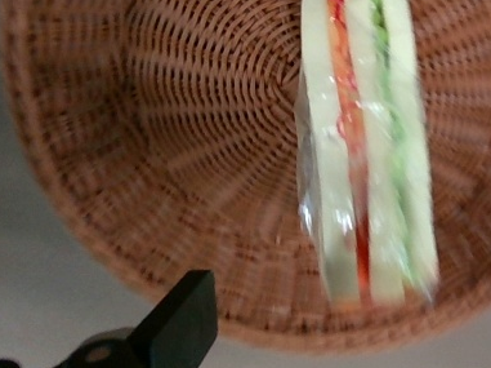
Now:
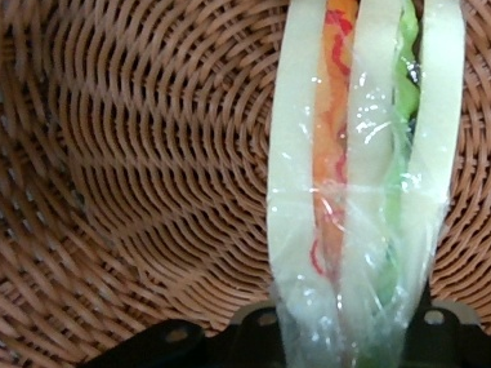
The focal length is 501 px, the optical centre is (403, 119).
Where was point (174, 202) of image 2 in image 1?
[214, 137]
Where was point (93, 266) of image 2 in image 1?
[156, 188]
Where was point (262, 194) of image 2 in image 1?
[275, 126]
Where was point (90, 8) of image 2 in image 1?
[158, 2]
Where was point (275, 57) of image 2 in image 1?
[282, 30]
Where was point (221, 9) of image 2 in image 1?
out of view
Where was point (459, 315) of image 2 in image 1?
on the gripper
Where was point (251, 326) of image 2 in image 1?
on the gripper
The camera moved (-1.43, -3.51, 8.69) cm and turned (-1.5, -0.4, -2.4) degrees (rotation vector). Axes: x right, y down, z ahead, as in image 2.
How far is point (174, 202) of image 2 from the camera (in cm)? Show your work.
Match in image 1: (214, 137)
Lens distortion: small
Corrected for the turn = (214, 137) rotated by (1.5, 0.4, 2.4) degrees = (218, 116)
Shift in y = 116 − 202 = -86 px
Pixels from centre = 116 − 119 = -3 px
Depth = (focal length × move down − pixels from centre × move ahead) / shift = (501 × (-3.51) − (-3) × 8.69) / (-86) = (-1758.51 − (-26.07)) / (-86) = -1732.44 / (-86) = 20.1 cm
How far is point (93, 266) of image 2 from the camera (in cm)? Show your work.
Match in image 1: (156, 188)
Lens distortion: small
Corrected for the turn = (156, 188) rotated by (1.5, 0.4, 2.4) degrees = (159, 164)
Shift in y = 164 − 266 = -102 px
Pixels from centre = 164 − 119 = 45 px
Depth = (focal length × move down − pixels from centre × move ahead) / shift = (501 × (-3.51) − 45 × 8.69) / (-102) = (-1758.51 − 391.05) / (-102) = -2149.56 / (-102) = 21.1 cm
